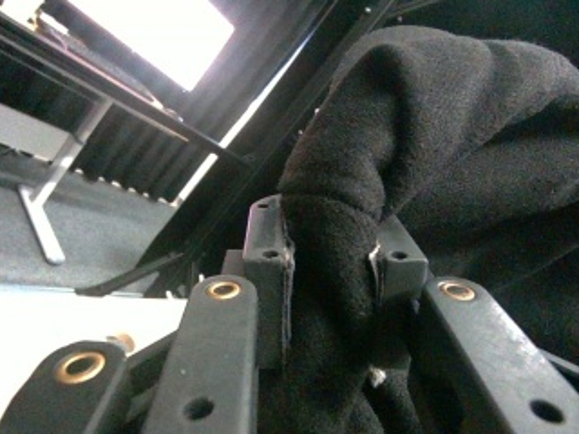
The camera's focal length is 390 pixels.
closer to camera (the surface at (147, 364) vs the surface at (181, 239)) ... The surface at (147, 364).
distance from camera to the surface at (102, 235) ... 1.909 m.
camera range to the surface at (274, 109) ... 1.479 m.
the surface at (322, 136) z distance from camera ... 0.090 m.
the surface at (160, 326) observed depth ... 0.665 m.
depth of the surface at (8, 342) ... 0.439 m.
